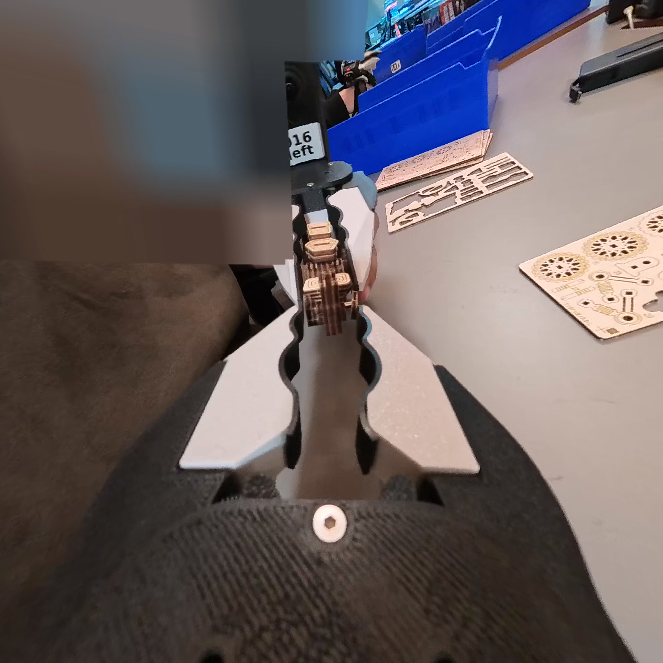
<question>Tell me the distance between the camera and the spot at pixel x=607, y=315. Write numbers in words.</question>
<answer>one hundred seventy-seven millimetres</answer>
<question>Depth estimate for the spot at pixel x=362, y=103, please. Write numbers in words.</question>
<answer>six hundred twenty-eight millimetres</answer>
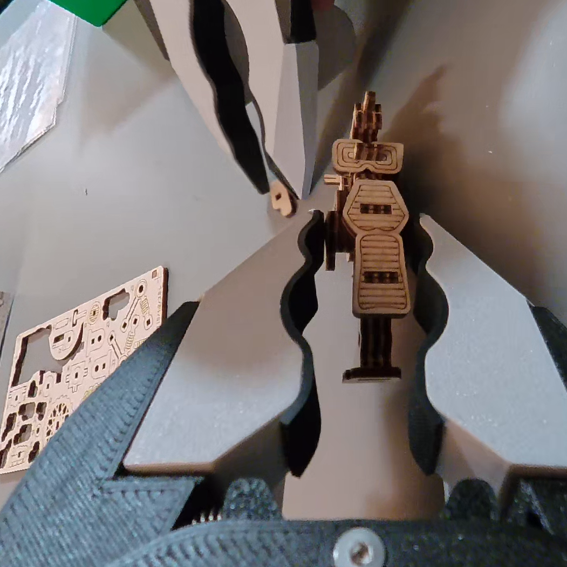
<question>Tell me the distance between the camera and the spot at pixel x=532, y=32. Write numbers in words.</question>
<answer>one hundred thirty-five millimetres</answer>
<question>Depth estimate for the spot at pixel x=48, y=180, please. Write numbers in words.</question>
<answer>four hundred five millimetres</answer>
